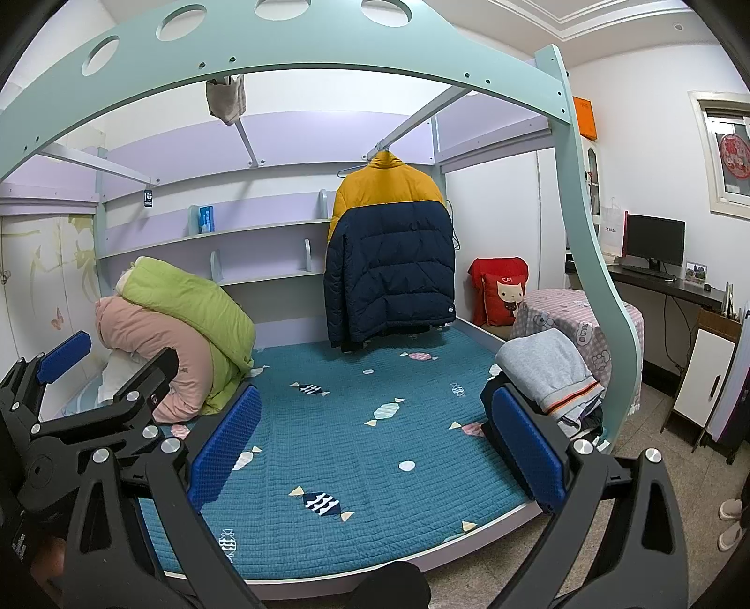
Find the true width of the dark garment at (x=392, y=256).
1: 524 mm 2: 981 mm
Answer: 1
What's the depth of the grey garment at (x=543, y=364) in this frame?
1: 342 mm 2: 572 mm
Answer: 2
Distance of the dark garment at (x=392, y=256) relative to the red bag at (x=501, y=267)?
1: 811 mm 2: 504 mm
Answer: 1
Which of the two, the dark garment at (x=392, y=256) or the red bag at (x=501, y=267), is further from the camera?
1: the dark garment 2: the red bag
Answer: 2
